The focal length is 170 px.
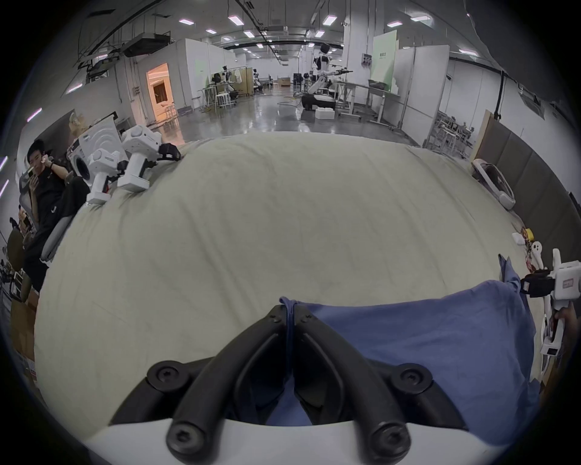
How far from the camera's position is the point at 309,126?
2.20 m

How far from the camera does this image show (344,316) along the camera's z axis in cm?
15.8

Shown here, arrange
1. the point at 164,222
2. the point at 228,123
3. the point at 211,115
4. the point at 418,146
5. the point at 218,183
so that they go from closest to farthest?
the point at 164,222 → the point at 218,183 → the point at 418,146 → the point at 228,123 → the point at 211,115

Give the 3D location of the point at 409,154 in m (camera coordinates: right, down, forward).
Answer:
(0.441, -0.290, 0.491)

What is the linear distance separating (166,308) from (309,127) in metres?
2.57

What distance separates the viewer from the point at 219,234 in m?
0.25

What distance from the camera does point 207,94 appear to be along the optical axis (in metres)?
3.99

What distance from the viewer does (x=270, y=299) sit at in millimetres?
185

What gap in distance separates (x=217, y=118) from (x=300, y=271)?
4.22 metres

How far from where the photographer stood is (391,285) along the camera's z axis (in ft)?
0.63

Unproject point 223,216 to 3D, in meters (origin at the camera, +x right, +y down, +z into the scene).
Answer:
(-0.112, -0.029, 0.273)

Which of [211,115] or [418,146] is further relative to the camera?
[211,115]

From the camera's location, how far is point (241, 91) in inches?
187.88

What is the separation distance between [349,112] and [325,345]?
148.44 inches

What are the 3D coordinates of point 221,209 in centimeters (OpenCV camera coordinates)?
(-12.1, -4.3, 28.5)

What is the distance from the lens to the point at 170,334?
0.479ft

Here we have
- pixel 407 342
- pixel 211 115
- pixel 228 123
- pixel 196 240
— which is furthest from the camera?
pixel 211 115

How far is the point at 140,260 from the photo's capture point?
21.0 cm

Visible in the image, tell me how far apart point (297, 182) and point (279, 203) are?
74mm

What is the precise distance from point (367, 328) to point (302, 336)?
11.4 cm

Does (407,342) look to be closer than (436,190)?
Yes

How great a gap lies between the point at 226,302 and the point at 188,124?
4.66 meters

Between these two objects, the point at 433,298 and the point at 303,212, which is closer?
the point at 433,298
